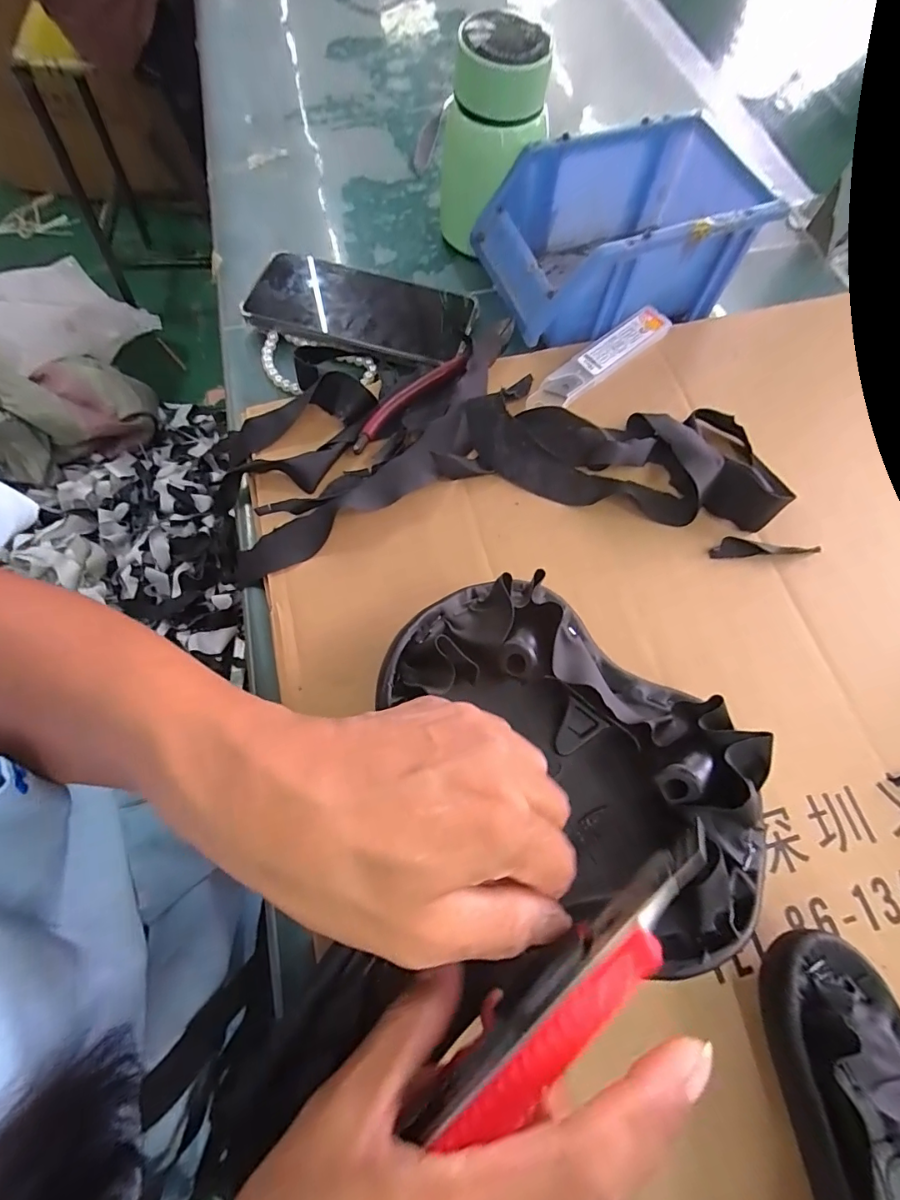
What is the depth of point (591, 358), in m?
0.331
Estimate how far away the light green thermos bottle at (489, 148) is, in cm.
35.2
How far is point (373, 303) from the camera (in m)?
0.347
